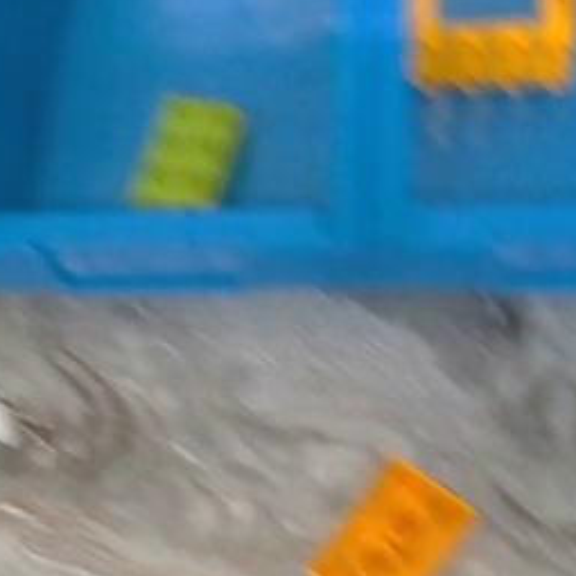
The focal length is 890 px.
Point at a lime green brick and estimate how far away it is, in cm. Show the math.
Pixel: (186, 150)
Edge pixels: (151, 142), (231, 172)
Apparent size = sqrt((231 - 151)^2 + (172 - 142)^2) = 85 px
Physical size: about 3.4 cm
Depth = focal length * physical size / apparent size = 890 * 3.4 / 85 = 35.6 cm
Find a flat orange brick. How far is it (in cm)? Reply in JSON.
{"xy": [391, 545], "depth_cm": 27.4}
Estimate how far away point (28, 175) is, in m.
0.368
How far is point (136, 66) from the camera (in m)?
0.397
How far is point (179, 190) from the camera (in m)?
0.341
